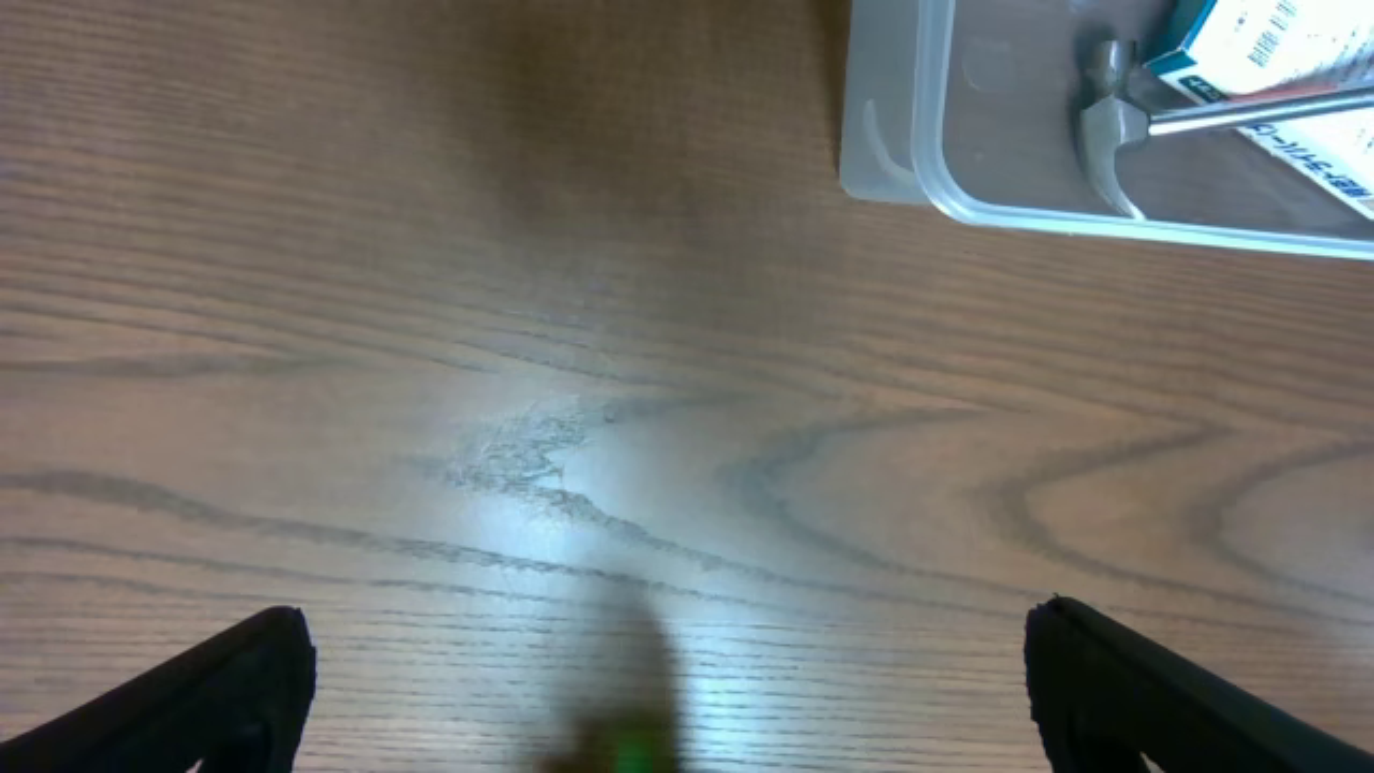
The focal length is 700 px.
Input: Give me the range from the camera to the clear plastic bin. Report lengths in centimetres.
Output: Approximately 25.9cm
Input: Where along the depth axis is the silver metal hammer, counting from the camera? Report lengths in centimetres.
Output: Approximately 26.6cm
